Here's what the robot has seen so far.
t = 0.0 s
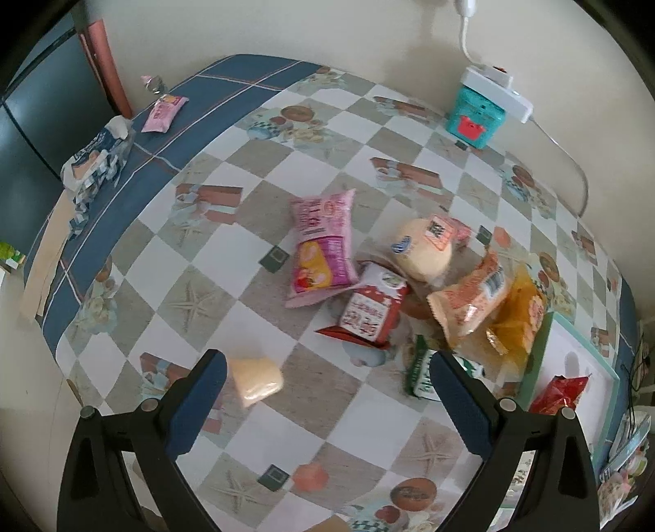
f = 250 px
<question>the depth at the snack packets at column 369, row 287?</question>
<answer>20.1 cm</answer>
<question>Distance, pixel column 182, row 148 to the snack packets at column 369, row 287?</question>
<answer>31.4 cm</answer>
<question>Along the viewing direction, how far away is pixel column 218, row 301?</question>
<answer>21.3 cm</answer>
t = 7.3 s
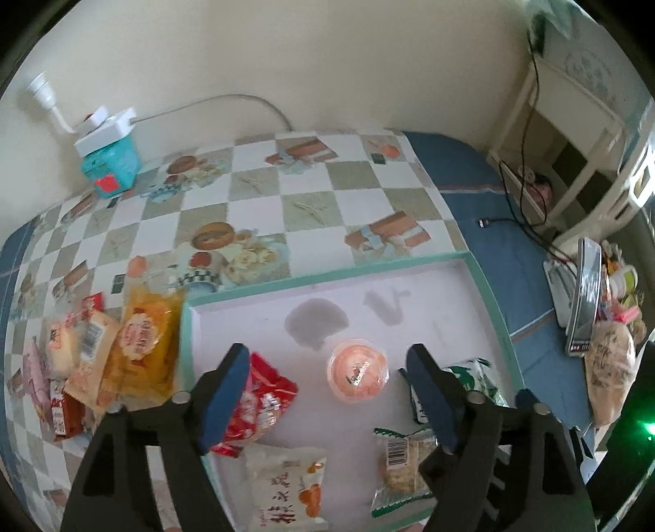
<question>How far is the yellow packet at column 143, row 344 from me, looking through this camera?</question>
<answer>16.0 cm</answer>
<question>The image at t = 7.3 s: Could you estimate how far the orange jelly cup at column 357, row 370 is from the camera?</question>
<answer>16.4 cm</answer>
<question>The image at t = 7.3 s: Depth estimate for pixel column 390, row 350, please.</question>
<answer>21.4 cm</answer>
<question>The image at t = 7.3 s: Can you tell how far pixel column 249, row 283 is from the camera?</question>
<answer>23.5 cm</answer>
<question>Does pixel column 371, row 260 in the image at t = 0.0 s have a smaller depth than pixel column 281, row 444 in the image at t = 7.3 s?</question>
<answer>No</answer>
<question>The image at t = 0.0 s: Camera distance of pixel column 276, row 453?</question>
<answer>17.2 cm</answer>
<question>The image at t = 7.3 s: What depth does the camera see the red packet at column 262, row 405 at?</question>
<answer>14.9 cm</answer>
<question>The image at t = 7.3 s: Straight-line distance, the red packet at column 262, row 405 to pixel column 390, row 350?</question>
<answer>12.1 cm</answer>
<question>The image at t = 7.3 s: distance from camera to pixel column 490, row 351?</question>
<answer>21.6 cm</answer>
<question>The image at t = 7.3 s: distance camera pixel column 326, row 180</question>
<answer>30.8 cm</answer>
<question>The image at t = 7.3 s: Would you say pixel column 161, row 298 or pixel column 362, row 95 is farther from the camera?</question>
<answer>Pixel column 362, row 95</answer>
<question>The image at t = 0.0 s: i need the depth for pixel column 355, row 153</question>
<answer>28.3 cm</answer>
